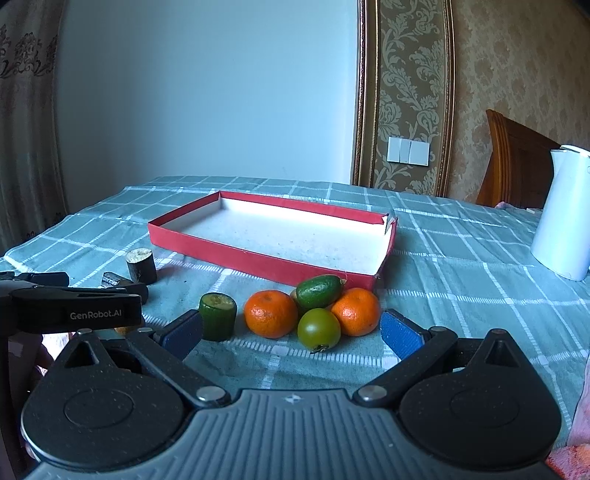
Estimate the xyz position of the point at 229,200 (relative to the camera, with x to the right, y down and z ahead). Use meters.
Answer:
(-0.121, -0.091, 0.516)

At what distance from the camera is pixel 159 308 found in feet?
0.844

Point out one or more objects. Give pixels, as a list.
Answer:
- white kettle (562, 222)

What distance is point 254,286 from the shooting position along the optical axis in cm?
30.3

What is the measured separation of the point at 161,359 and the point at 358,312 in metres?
0.179

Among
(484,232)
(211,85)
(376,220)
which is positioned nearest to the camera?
(376,220)

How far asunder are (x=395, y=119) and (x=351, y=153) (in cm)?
20.9

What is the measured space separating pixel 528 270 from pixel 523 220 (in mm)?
385

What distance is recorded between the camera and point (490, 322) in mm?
241

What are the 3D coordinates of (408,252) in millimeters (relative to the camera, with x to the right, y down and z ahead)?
(174, 6, 390)

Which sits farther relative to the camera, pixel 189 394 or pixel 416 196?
pixel 416 196

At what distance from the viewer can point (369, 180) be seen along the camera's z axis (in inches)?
37.36

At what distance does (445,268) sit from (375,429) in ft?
1.189

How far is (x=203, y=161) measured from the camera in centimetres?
95.4

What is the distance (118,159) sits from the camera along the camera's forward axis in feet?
2.983

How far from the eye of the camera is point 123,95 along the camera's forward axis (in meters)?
0.802

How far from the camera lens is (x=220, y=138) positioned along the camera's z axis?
3.032 feet

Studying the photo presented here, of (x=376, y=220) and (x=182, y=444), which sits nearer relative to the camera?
(x=182, y=444)
